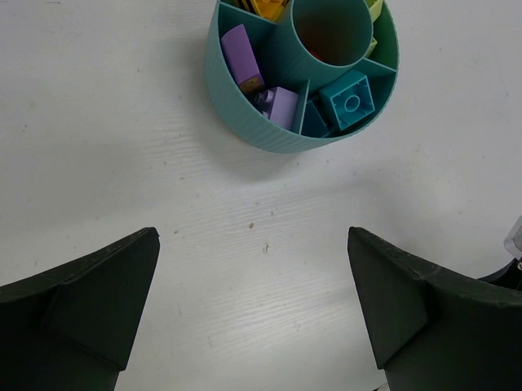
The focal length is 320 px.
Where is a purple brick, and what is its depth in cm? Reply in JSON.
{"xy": [236, 45], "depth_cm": 20.1}
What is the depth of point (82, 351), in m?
0.090
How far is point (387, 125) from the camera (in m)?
0.364
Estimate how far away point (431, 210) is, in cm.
38.1
